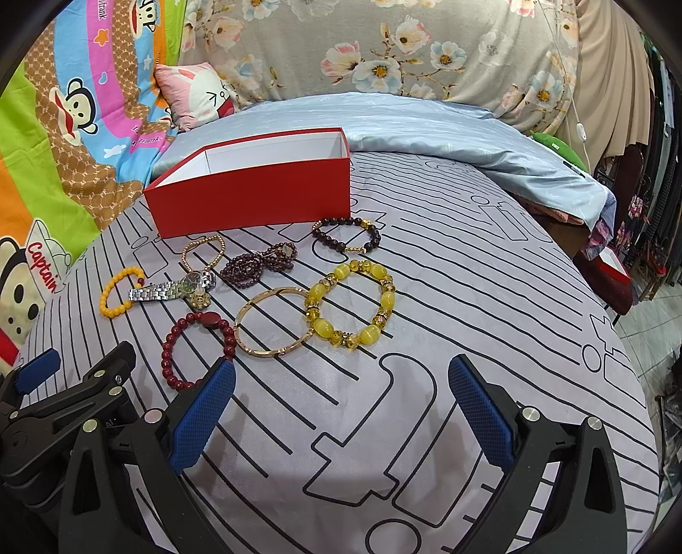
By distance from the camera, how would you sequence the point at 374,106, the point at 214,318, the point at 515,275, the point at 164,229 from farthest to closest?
the point at 374,106, the point at 164,229, the point at 515,275, the point at 214,318

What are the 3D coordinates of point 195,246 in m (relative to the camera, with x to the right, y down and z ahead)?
(-0.154, -0.043, 0.244)

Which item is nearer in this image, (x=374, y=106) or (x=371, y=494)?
(x=371, y=494)

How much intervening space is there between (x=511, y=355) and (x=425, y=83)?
49.76 inches

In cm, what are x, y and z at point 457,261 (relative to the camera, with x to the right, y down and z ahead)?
(9.9, -2.3, 21.3)

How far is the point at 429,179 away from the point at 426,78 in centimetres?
98.7

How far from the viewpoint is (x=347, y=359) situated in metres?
0.154

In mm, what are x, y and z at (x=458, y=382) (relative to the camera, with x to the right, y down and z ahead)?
(51, 41, 102)

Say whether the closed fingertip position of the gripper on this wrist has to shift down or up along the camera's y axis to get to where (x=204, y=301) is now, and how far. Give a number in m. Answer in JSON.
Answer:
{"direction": "up", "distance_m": 0.025}

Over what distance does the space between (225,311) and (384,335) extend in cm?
11.6

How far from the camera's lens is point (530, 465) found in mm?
42

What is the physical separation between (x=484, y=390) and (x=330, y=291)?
0.440ft

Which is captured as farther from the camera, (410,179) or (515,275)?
(410,179)

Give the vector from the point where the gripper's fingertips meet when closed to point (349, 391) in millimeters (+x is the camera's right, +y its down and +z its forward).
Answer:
(3, 21, 9)

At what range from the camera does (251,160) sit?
370 millimetres

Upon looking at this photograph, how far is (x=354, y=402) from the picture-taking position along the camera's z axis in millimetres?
133

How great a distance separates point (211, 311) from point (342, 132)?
0.995 feet

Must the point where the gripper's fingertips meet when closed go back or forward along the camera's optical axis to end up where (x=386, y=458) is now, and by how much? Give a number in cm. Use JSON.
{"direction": "back", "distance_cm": 2.0}

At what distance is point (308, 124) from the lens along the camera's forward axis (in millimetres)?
534

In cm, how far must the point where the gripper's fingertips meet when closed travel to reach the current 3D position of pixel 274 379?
4.7

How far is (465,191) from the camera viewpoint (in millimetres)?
318

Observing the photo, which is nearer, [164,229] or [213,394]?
[213,394]

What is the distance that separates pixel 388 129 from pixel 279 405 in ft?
1.778

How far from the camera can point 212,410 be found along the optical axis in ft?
0.276

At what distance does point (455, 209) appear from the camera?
280 millimetres

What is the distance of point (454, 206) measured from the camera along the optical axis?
0.285m

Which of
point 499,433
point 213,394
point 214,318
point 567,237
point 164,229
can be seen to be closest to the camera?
point 499,433
